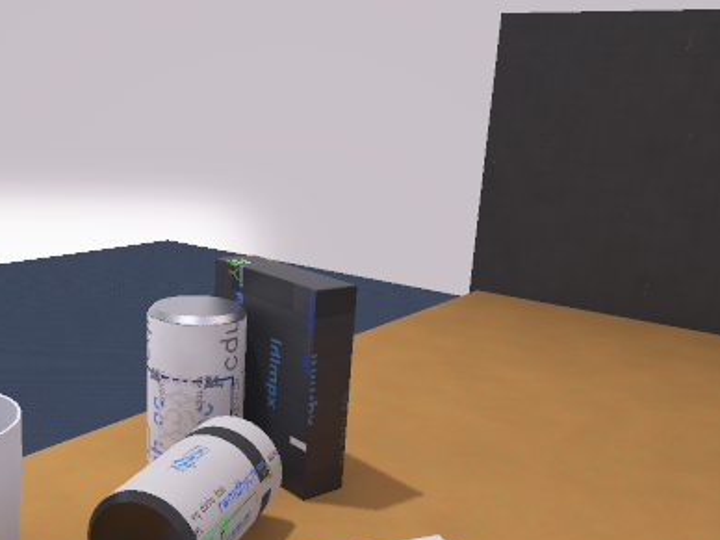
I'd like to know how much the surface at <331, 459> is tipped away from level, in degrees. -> 90
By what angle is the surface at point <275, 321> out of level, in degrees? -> 90
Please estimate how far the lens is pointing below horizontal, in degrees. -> 11
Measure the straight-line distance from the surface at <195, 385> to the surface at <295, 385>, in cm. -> 7
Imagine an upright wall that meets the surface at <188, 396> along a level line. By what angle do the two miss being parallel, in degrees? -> 0
